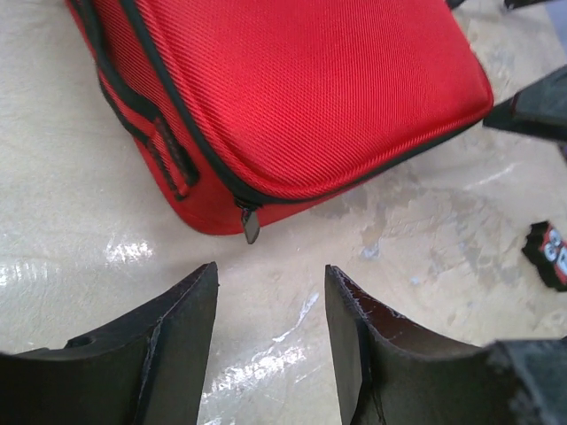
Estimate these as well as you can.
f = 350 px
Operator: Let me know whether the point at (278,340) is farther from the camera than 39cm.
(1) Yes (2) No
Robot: 2
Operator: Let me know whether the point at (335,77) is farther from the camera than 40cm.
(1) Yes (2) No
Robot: 2
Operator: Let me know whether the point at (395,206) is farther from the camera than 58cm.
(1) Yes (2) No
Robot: 2
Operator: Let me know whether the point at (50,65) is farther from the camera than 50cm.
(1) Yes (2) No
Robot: 2
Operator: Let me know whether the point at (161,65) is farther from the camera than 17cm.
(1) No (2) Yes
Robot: 1
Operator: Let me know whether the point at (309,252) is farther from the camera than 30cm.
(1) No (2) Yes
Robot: 1
